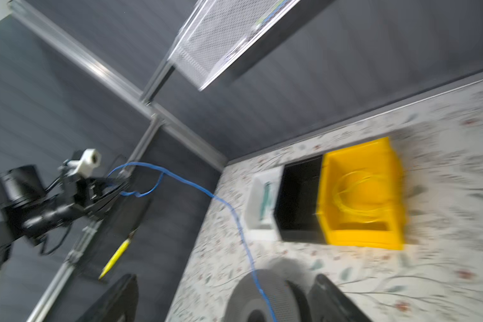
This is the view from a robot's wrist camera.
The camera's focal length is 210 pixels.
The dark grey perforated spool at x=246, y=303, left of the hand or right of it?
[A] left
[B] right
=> [B]
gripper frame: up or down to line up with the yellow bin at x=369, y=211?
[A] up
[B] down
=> [B]
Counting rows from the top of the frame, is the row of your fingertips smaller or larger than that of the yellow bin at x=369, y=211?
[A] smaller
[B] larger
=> [B]
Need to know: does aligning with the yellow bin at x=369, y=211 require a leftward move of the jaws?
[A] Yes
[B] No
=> [B]
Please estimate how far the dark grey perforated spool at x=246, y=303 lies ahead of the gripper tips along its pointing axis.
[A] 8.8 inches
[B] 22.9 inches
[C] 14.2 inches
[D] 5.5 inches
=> [A]
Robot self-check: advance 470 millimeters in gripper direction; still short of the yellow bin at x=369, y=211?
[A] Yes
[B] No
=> [B]
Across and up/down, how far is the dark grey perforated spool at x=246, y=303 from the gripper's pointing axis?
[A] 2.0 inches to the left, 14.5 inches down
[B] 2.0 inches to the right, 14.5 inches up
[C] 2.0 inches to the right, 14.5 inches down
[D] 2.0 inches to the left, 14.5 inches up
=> [C]
